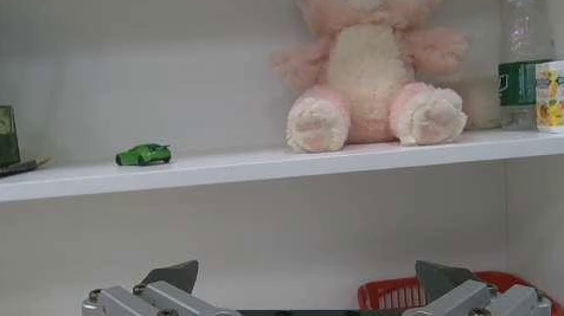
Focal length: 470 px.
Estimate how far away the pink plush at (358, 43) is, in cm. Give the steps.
Real size: about 20.7 cm
Endpoints: (297, 48), (463, 37)
Size in the image = sqrt((463 - 297)^2 + (48 - 37)^2) = 166 px
Depth = focal length * real size / size in the image = 470 * 20.7 / 166 = 58.6 cm
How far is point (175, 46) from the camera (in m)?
0.702
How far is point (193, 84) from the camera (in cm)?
70.9
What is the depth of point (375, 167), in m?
0.484
